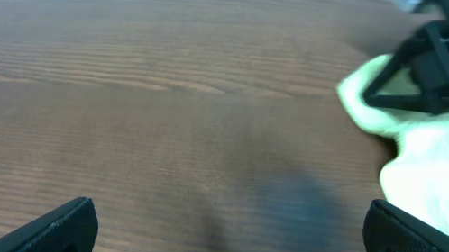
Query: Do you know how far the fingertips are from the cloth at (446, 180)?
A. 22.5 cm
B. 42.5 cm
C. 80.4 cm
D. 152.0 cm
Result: A. 22.5 cm
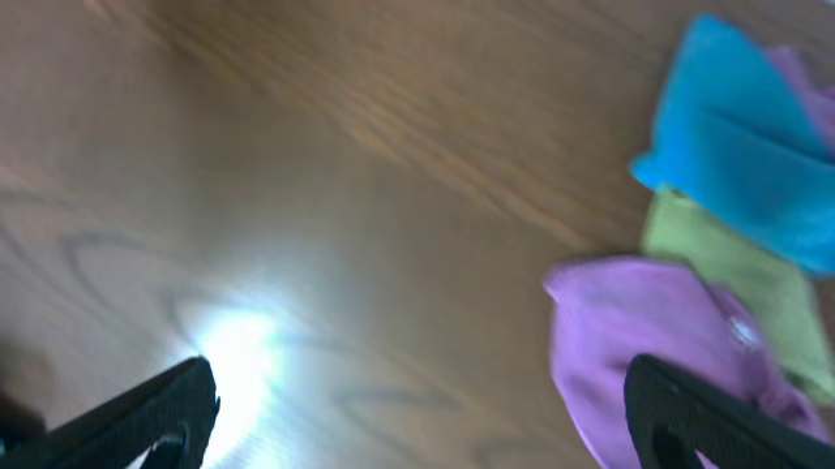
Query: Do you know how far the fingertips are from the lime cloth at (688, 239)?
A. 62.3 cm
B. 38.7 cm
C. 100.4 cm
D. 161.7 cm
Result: B. 38.7 cm
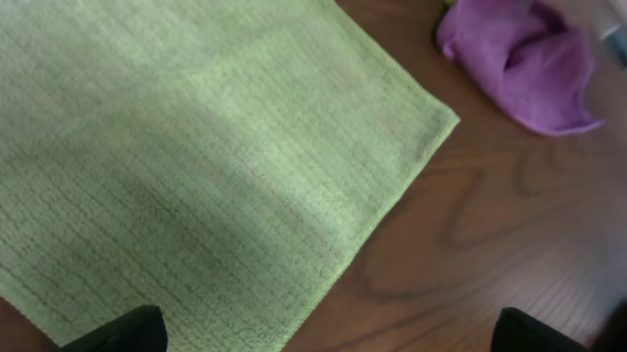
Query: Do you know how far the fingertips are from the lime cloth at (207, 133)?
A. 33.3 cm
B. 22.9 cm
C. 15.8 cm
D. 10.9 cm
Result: C. 15.8 cm
